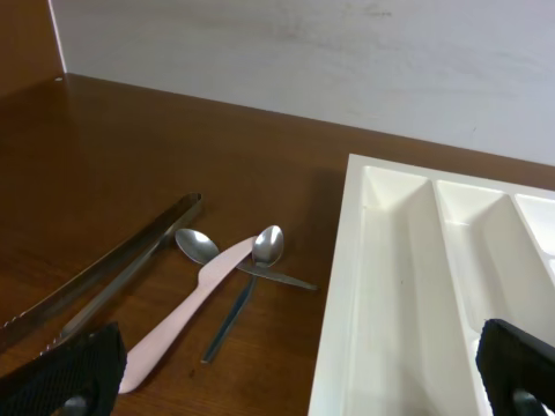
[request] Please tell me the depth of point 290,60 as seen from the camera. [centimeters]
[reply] approx. 57.0 cm
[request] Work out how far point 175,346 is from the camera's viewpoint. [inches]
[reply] approx. 10.5 in
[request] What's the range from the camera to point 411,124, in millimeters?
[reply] approx. 574 mm
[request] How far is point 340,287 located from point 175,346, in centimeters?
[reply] approx. 12.3 cm
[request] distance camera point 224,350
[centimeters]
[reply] approx. 26.7 cm
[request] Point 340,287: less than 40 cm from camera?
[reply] yes
